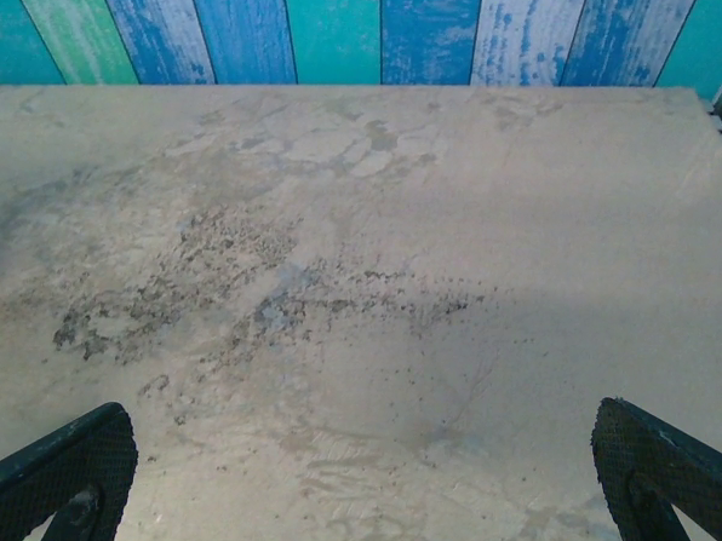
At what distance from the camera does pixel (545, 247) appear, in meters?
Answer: Approx. 0.364m
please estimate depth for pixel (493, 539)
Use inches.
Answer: Approx. 9.8in
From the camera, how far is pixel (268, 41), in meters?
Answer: Approx. 0.498m
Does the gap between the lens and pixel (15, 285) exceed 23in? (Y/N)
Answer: N
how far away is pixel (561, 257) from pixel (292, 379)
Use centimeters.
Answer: Approx. 21.7cm
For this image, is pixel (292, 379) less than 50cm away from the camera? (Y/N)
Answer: Y
